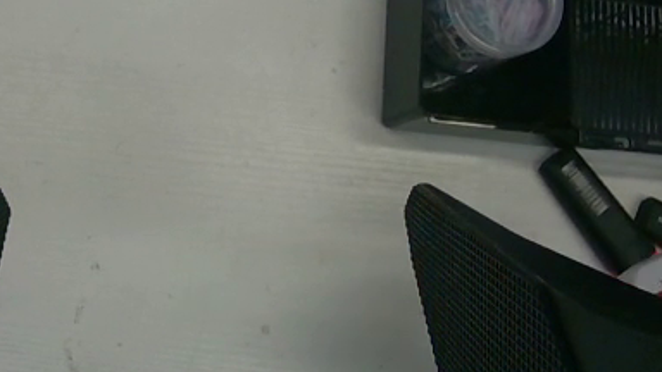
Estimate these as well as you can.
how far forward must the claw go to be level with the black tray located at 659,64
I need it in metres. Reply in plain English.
The forward offset of the black tray located at 659,64 from the gripper's fingertips along the tool axis is 0.201 metres.
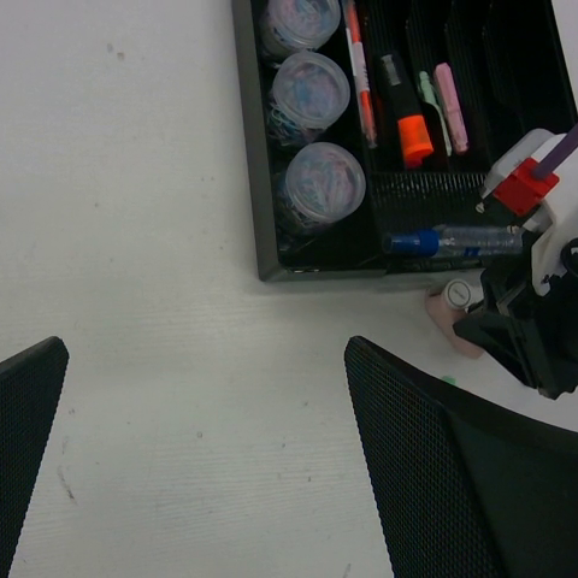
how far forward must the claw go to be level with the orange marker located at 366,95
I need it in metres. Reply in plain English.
The forward offset of the orange marker located at 366,95 from the gripper's fingertips along the tool axis is 0.328 metres.
